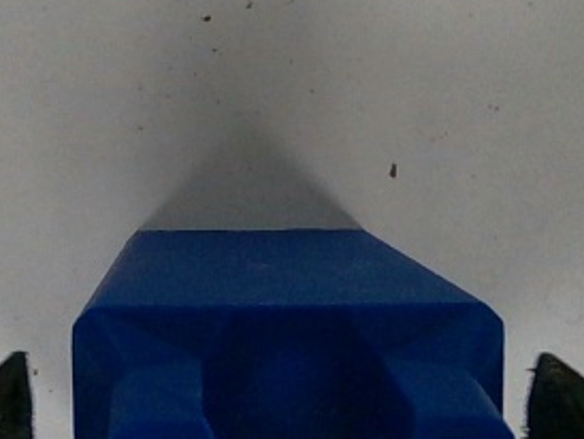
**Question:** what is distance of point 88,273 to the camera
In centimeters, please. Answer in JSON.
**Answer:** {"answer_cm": 15.2}

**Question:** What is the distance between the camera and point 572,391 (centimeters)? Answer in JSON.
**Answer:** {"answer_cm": 9.5}

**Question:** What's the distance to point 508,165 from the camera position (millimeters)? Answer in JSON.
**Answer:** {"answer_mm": 158}

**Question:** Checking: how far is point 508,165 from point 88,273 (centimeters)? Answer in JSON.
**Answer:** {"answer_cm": 7.8}

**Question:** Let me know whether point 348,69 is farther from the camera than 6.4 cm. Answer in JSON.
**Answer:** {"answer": true}

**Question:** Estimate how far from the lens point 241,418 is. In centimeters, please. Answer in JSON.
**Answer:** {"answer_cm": 8.7}

